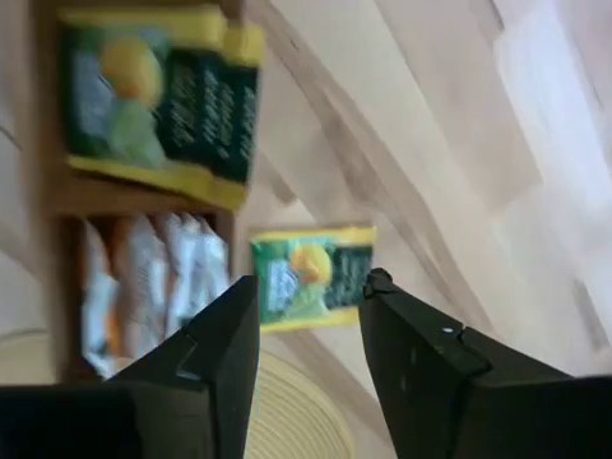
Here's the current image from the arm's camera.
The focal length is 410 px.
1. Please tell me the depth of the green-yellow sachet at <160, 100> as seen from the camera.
Roughly 15.2 centimetres.
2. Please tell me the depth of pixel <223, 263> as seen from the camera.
Roughly 14.7 centimetres.
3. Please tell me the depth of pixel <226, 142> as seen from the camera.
Roughly 15.1 centimetres.
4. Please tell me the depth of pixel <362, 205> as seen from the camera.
Roughly 24.3 centimetres.
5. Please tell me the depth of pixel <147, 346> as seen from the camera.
Roughly 14.5 centimetres.
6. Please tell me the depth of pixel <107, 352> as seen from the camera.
Roughly 14.2 centimetres.
